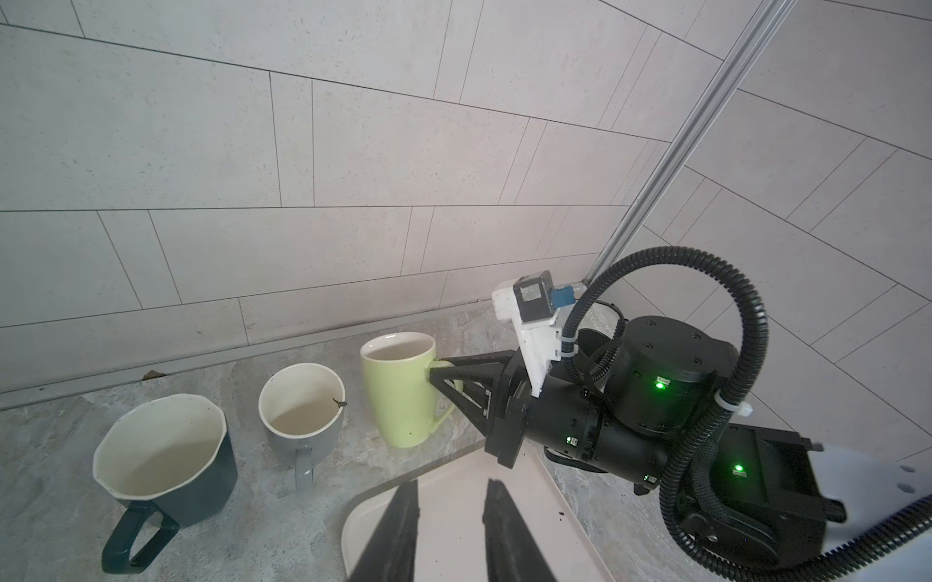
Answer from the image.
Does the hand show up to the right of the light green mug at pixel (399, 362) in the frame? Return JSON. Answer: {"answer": true}
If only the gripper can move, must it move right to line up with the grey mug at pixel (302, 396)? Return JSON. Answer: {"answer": false}
